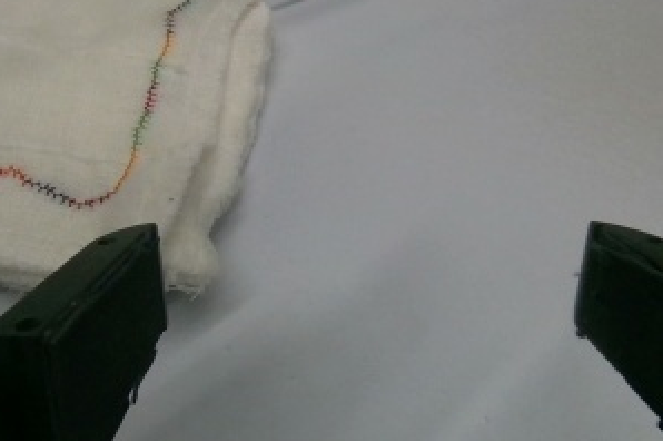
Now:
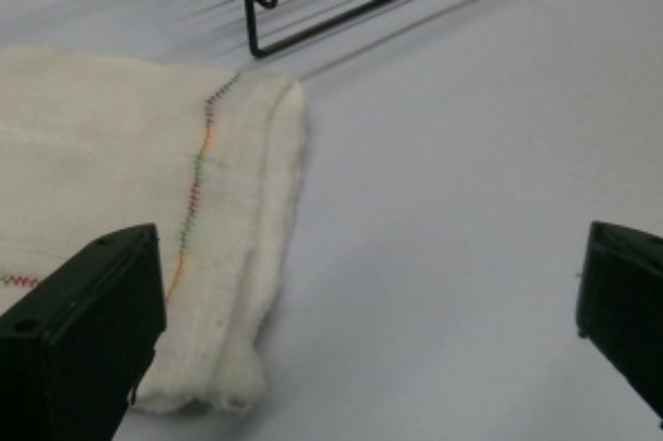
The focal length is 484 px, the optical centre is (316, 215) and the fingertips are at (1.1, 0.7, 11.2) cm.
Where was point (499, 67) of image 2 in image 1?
[467, 10]
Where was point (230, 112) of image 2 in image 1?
[192, 24]
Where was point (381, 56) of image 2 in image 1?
out of view
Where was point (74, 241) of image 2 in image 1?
[15, 130]
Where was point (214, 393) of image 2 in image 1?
[164, 267]
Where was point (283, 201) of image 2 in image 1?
[245, 110]
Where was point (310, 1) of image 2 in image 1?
out of view
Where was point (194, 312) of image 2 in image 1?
[144, 192]
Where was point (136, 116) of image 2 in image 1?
[91, 22]
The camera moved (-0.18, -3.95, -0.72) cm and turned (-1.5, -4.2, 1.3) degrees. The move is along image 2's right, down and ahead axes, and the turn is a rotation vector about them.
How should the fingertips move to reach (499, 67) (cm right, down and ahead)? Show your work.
Same point in image 1: (467, 10)
Lens distortion: small
Corrected for the turn = (467, 10) rotated by (1.5, 4.2, -1.3) degrees = (504, -15)
Disparity in y = -15 - 67 = -82 px
Pixels from centre = -15 - 215 = -230 px
Depth = (focal length * move down - pixels from centre * move ahead) / disparity = (484 * (-3.95) - (-230) * (-0.72)) / (-82) = (-1911.8 - 165.6) / (-82) = -2077.4 / (-82) = 25.3 cm
Right of the camera = (x - centre x) * depth / focal length = (499 - 316) * 25.3 / 484 = 9.6 cm
Down from the camera = (y - centre y) * depth / focal length = (67 - 215) * 25.3 / 484 = -7.7 cm
From the fingertips = (right, down, depth) - fingertips = (9.6, -7.7, 25.3) - (1.1, 0.7, 11.2) = (8.5, -8.4, 14.1) cm
Would closing now pinch that exact spot? no
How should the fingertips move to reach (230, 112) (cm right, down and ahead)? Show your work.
Same point in image 1: (192, 24)
Lens distortion: small
Corrected for the turn = (192, 24) rotated by (1.5, 4.2, -1.3) degrees = (224, 15)
Disparity in y = 15 - 112 = -97 px
Pixels from centre = 15 - 215 = -200 px
Depth = (focal length * move down - pixels from centre * move ahead) / disparity = (484 * (-3.95) - (-200) * (-0.72)) / (-97) = (-1911.8 - 144) / (-97) = -2055.8 / (-97) = 21.2 cm
Right of the camera = (x - centre x) * depth / focal length = (230 - 316) * 21.2 / 484 = -3.8 cm
Down from the camera = (y - centre y) * depth / focal length = (112 - 215) * 21.2 / 484 = -4.5 cm
From the fingertips = (right, down, depth) - fingertips = (-3.8, -4.5, 21.2) - (1.1, 0.7, 11.2) = (-4.9, -5.2, 10.0) cm
Would closing now pinch that exact spot? no
